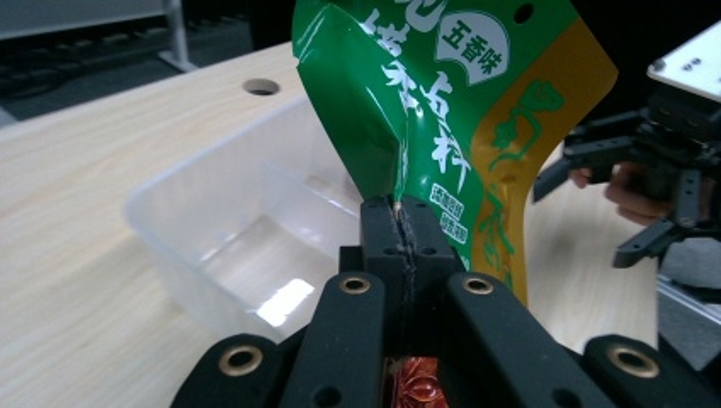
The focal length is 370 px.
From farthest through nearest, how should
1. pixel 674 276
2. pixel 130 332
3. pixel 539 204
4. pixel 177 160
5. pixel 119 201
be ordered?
pixel 674 276 > pixel 539 204 > pixel 177 160 > pixel 119 201 > pixel 130 332

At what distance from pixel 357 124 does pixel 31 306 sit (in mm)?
263

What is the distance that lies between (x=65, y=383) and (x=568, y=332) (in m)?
0.36

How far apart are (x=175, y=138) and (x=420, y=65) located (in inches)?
13.06

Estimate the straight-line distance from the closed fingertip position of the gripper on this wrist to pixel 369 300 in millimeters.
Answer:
49

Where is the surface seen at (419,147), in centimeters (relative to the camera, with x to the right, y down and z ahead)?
(2.1, -2.1, 13.5)

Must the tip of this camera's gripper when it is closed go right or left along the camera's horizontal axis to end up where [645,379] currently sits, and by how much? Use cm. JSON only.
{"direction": "right", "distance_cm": 3.0}

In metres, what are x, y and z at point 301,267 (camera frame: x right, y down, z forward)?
(-0.049, 0.052, 0.305)

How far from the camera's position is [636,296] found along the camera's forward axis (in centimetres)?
35.6

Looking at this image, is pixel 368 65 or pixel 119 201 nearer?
pixel 368 65

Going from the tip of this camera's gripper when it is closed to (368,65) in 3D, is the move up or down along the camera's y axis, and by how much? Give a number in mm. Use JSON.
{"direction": "up", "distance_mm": 54}

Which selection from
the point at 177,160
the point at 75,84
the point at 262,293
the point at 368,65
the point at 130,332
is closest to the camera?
the point at 368,65

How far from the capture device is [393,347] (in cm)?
8.1

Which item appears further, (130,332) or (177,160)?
(177,160)

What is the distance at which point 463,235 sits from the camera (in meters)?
0.15

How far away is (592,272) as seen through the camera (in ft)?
1.21

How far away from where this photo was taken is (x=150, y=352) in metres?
0.24

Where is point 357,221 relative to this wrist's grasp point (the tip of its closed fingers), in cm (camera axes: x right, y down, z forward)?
(-1.2, 0.6, 16.2)

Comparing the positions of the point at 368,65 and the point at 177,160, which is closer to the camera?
the point at 368,65

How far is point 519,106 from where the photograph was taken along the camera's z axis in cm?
16.3

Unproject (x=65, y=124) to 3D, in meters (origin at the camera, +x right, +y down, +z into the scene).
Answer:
(-0.302, -0.081, 0.374)

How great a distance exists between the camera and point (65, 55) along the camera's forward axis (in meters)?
1.70

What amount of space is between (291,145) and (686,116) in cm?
30.0

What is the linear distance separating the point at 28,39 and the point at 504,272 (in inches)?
85.90

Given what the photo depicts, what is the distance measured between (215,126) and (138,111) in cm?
8.6

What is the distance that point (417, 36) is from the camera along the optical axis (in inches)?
5.59

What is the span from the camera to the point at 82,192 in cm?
31.8
